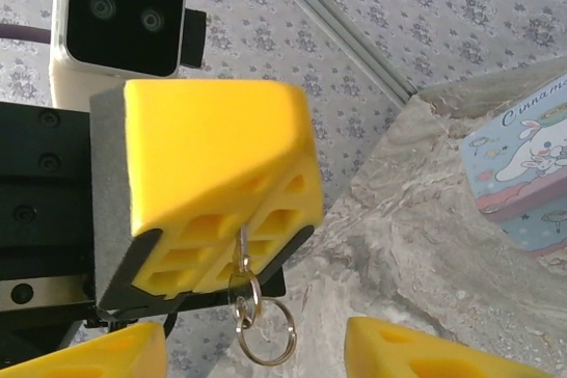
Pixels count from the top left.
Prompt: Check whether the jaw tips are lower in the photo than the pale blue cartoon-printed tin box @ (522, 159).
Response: yes

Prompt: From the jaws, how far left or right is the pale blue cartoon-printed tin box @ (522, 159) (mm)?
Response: right 247 mm

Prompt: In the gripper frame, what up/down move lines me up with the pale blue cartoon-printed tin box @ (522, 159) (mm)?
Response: down 62 mm

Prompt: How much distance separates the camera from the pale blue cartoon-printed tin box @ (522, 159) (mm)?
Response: about 364 mm

